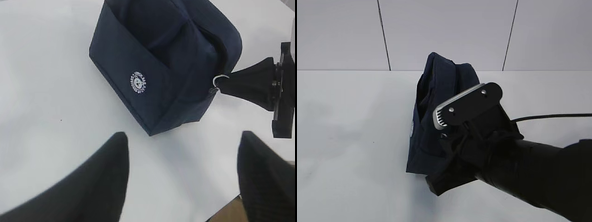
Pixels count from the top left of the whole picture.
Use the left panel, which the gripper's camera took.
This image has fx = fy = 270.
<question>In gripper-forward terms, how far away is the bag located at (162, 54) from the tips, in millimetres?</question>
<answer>274</answer>
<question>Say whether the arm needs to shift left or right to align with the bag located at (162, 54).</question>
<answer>left</answer>
